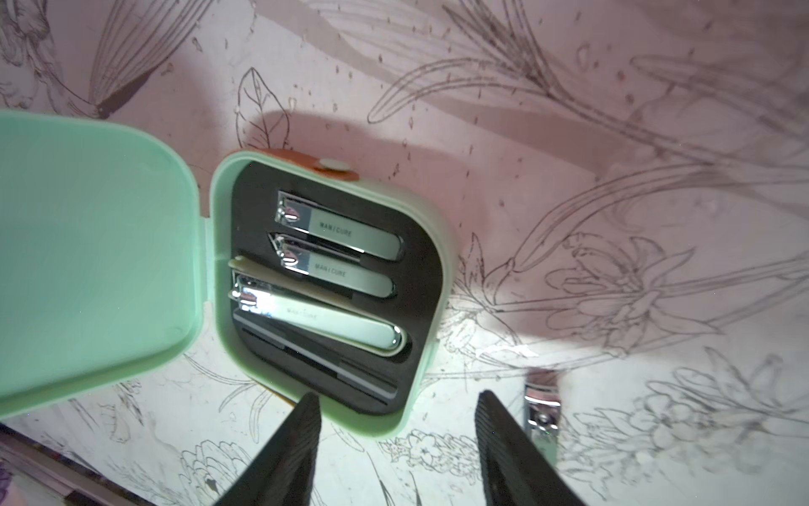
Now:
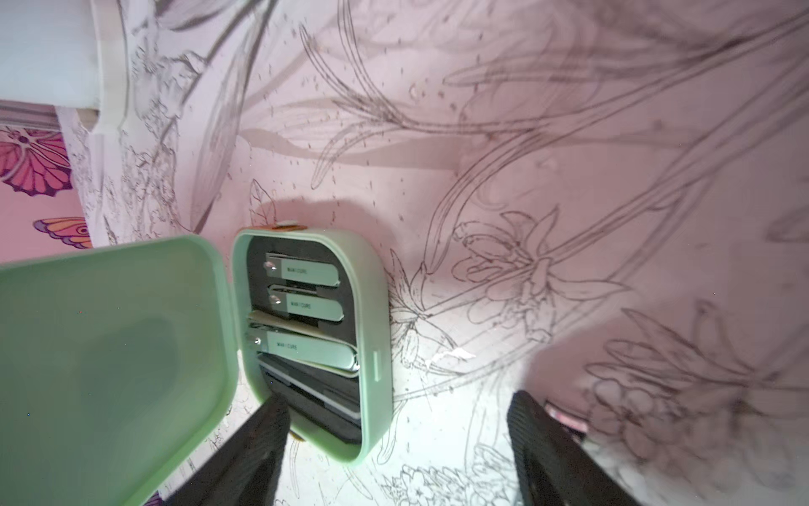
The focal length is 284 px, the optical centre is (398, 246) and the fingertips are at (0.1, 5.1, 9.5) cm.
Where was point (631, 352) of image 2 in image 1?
[694, 379]
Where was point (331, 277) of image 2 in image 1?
[390, 249]
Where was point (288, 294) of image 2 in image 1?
[313, 253]
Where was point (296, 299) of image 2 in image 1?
[324, 262]
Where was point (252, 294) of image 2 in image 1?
[235, 235]
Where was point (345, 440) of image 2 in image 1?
[359, 411]
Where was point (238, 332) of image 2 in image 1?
[212, 279]
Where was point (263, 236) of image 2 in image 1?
[288, 172]
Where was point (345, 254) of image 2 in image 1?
[441, 237]
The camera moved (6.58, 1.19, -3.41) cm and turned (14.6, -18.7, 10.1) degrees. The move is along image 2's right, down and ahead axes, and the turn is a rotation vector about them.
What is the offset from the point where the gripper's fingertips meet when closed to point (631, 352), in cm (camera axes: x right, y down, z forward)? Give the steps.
In image 1: (694, 379)
Lens distortion: small
Corrected for the turn = (694, 379) rotated by (-14.6, 18.7, -10.1) degrees = (1206, 508)
Disparity in x = 1206 - 631 = 575 px
Pixels from centre = 1206 - 398 = 808 px
Depth = (focal length × move right - pixels from centre × move ahead) / disparity = (284 × 6.58 - 808 × (-3.41)) / 575 = (1868.72 - (-2755.28)) / 575 = 4624 / 575 = 8.0 cm
Right of the camera ≈ 6.6 cm
Down from the camera ≈ 2.8 cm
From the fingertips = (right, down, depth) - fingertips = (6.6, 2.8, 8.0) - (0.1, 5.1, 9.5) = (6.5, -2.3, -1.5) cm
Between the fingers? no
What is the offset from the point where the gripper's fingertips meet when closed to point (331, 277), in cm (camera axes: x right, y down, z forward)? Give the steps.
In image 1: (390, 249)
Lens distortion: small
Corrected for the turn = (390, 249) rotated by (-14.6, 18.7, -10.1) degrees = (494, 318)
Disparity in x = 494 - 331 = 163 px
Pixels from centre = 494 - 398 = 96 px
Depth = (focal length × move right - pixels from centre × move ahead) / disparity = (284 × 6.58 - 96 × (-3.41)) / 163 = (1868.72 - (-327.36)) / 163 = 2196.08 / 163 = 13.5 cm
Right of the camera = (x - centre x) × depth / focal length = (331 - 398) × 13.5 / 284 = -3.2 cm
Down from the camera = (y - centre y) × depth / focal length = (277 - 246) × 13.5 / 284 = 1.5 cm
From the fingertips = (right, down, depth) - fingertips = (-3.2, 1.5, 13.5) - (0.1, 5.1, 9.5) = (-3.3, -3.6, 4.0) cm
Between the fingers? no
